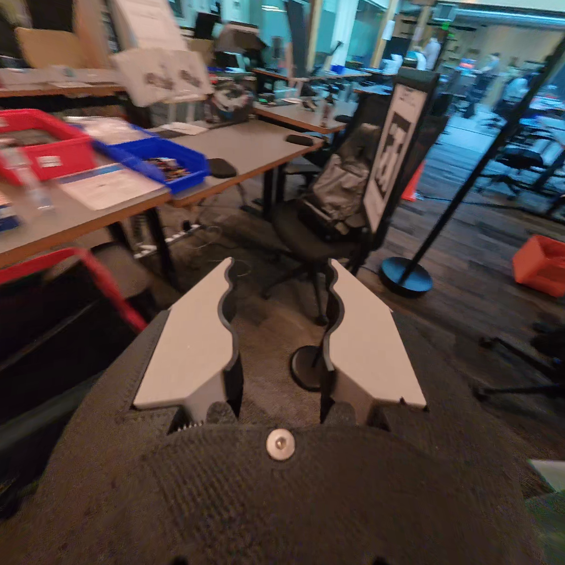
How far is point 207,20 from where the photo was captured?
2315mm

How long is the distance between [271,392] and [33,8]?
2.737 meters

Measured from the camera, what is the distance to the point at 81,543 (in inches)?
1.50

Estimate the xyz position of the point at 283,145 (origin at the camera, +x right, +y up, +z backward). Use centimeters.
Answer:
(0.8, 83.5, -144.2)

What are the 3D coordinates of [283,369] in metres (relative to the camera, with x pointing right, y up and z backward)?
(0.007, -0.451, -1.227)

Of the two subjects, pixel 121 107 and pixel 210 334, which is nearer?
pixel 210 334

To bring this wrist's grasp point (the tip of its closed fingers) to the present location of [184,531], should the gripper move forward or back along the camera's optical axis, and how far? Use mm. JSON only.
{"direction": "back", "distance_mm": 113}

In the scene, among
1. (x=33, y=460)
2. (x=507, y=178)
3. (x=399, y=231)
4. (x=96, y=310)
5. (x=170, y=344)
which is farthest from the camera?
(x=507, y=178)

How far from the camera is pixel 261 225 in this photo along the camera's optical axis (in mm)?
2117

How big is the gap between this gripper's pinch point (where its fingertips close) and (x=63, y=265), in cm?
25.2

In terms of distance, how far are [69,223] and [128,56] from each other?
3.306 ft

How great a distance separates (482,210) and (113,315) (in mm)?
3795

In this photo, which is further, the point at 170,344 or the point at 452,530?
the point at 170,344

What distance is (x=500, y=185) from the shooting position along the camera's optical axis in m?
3.500

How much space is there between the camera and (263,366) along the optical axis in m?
1.225

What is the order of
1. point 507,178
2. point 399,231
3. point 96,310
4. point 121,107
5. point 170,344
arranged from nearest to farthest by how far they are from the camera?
point 170,344 → point 96,310 → point 399,231 → point 121,107 → point 507,178

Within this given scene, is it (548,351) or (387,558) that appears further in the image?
(548,351)

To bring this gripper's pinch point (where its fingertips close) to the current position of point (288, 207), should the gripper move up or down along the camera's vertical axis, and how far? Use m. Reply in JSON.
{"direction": "up", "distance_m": 0.416}

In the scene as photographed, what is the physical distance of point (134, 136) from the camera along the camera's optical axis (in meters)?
1.002

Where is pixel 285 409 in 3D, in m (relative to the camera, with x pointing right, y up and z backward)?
(0.013, -0.587, -1.094)

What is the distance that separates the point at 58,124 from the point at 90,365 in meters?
0.947

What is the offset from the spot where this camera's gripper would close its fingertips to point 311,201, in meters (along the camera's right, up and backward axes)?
(0.145, 0.393, -1.044)

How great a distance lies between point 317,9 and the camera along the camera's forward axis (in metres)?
4.821

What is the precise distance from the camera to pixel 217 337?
8.1 centimetres

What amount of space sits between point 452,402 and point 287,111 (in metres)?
2.198

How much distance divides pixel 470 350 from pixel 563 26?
22.890 feet

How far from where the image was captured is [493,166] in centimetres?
418.7
